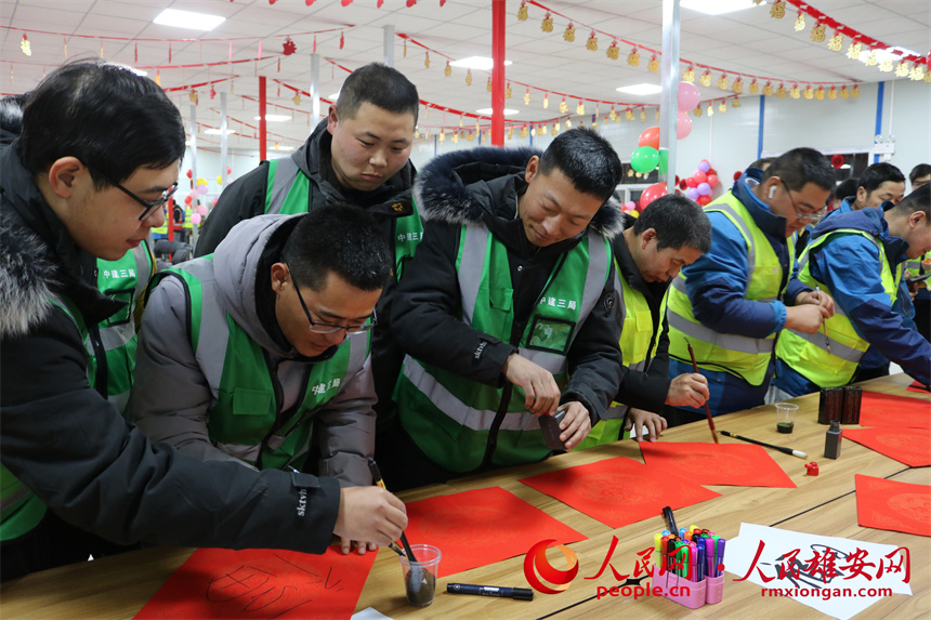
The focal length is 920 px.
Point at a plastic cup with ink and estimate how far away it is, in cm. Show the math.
Position in the image: (421, 575)
Edge pixels: (417, 606), (424, 544)
Apparent span = sqrt((424 - 417)^2 + (606 - 544)^2) = 62 px
Real span ≈ 8.9 cm
Distance from the camera = focal length * real span / apparent span = 920 * 8.9 / 62 = 132.1 cm
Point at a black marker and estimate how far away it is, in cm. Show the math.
Position in the image: (490, 591)
Edge pixels: (446, 586), (533, 595)
Apparent span = sqrt((533 - 446)^2 + (595 - 586)^2) = 87 px
Real span ≈ 12.7 cm
Distance from the camera = focal length * real span / apparent span = 920 * 12.7 / 87 = 134.3 cm
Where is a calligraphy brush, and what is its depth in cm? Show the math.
Position in the image: (403, 538)
Edge pixels: (370, 458), (419, 591)
Apparent span = sqrt((419 - 370)^2 + (591 - 458)^2) = 142 px
Real span ≈ 20.4 cm
Distance from the camera = focal length * real span / apparent span = 920 * 20.4 / 142 = 132.2 cm
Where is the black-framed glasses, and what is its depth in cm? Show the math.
Position in the image: (146, 202)
Edge pixels: (88, 167), (167, 201)
Apparent span = sqrt((167 - 88)^2 + (201 - 167)^2) = 86 px
Real span ≈ 11.7 cm
Distance from the camera = focal length * real span / apparent span = 920 * 11.7 / 86 = 125.2 cm
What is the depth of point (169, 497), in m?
1.206
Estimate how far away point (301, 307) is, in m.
1.419
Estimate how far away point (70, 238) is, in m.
1.227
